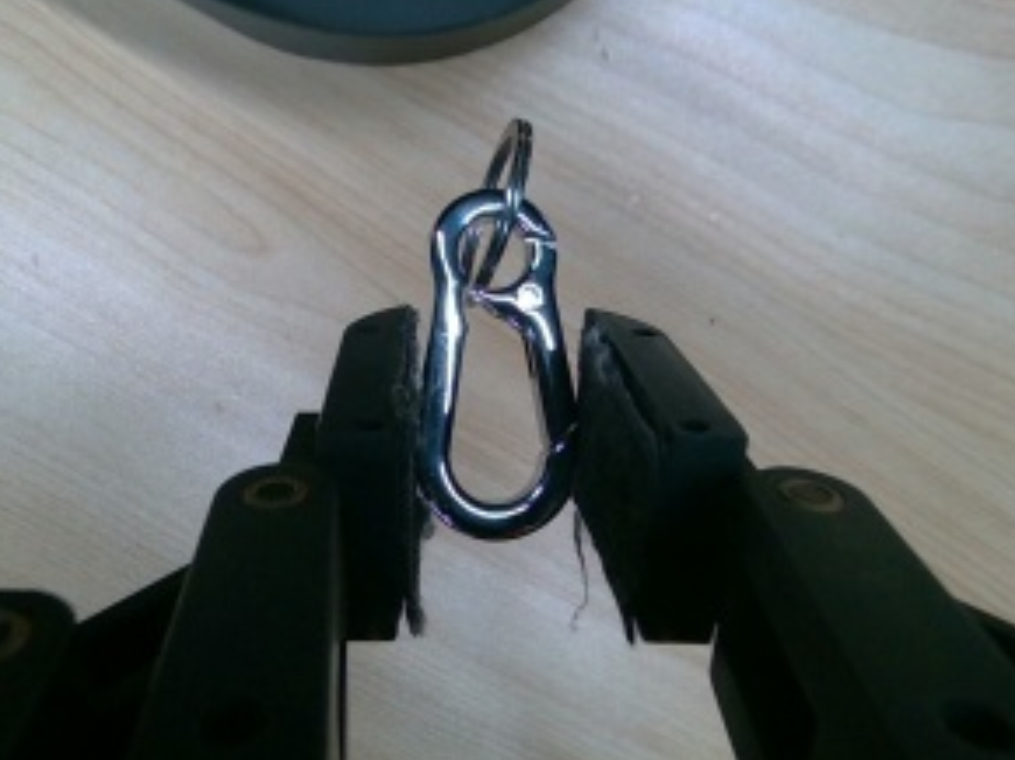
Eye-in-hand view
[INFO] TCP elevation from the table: 8 cm
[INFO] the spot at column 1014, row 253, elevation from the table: 0 cm
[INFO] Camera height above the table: 19 cm
